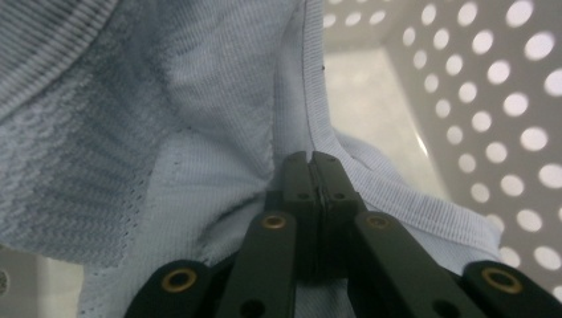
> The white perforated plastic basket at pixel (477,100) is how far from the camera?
approximately 12.7 centimetres
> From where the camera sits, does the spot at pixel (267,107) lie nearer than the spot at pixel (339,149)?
yes
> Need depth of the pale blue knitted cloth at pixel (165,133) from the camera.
approximately 9.6 centimetres
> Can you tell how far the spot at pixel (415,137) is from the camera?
approximately 16.2 centimetres
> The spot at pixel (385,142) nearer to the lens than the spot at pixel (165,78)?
no
